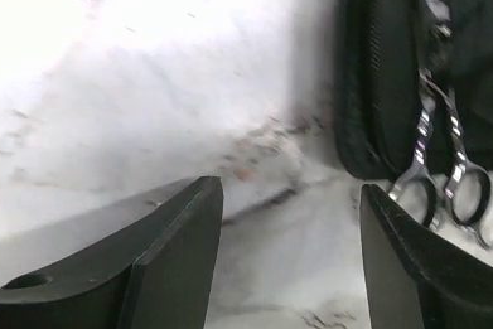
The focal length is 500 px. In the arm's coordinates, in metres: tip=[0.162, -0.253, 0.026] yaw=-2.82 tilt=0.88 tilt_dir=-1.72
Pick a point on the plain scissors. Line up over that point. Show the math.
Plain scissors: pixel (434, 33)
Spot straight below the gripper: (265, 187)
Offset right in the picture ≈ 0.057 m
Offset up in the picture ≈ 0.051 m
Picture right, in the arm's axes = (cos(yaw), sin(yaw)) = (cos(-2.82), sin(-2.82)) = (-0.949, -0.316)
Picture up, in the arm's axes = (-sin(yaw), cos(yaw)) = (0.316, -0.949)
Move = offset right × picture right + offset up × picture up = 0.057 × (-0.949, -0.316) + 0.051 × (0.316, -0.949) = (-0.038, -0.066) m
Goal = tip + move = (0.162, -0.253) + (-0.038, -0.066) = (0.124, -0.319) m
Distance to move = √((-0.038)² + (-0.066)²) = 0.076 m
Lined up before moving (within 0.02 m)? 0.076 ≥ 0.02, so no
